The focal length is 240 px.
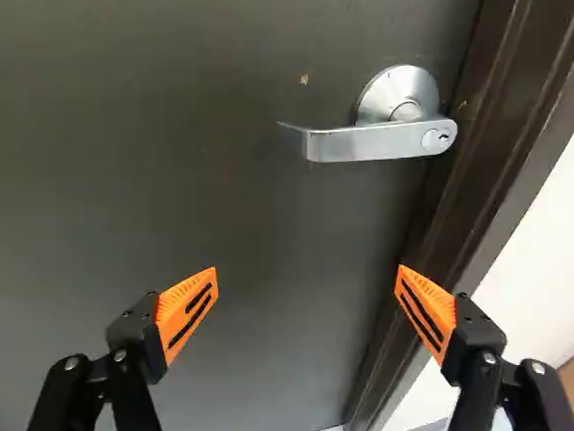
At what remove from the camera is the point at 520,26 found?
0.165 metres

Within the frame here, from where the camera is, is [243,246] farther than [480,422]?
Yes

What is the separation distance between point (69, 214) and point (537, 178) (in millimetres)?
422

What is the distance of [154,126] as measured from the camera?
0.663 ft

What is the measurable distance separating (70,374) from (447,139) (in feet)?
0.854

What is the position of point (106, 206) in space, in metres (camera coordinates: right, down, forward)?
(-0.167, -0.009, 0.229)

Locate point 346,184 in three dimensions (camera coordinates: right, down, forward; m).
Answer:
(0.067, -0.035, 0.266)

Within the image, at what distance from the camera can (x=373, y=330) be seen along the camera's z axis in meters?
0.458

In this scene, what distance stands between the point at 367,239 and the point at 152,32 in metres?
0.300

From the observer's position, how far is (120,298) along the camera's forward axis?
0.957 feet

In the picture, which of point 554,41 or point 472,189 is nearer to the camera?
point 554,41

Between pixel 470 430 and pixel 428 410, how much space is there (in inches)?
30.29

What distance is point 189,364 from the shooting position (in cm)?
38.6

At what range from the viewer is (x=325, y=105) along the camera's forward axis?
0.712ft

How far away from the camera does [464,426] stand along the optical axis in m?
0.074

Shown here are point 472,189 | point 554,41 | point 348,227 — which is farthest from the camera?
point 348,227

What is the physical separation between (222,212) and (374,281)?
26.4cm

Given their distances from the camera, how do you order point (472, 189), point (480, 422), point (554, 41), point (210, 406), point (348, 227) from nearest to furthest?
1. point (480, 422)
2. point (554, 41)
3. point (472, 189)
4. point (348, 227)
5. point (210, 406)

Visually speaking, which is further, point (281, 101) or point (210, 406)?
point (210, 406)

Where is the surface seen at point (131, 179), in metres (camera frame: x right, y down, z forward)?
(-0.139, -0.032, 0.220)

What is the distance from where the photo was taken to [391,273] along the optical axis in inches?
14.71

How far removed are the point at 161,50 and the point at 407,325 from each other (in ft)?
1.472

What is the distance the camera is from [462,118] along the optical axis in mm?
222
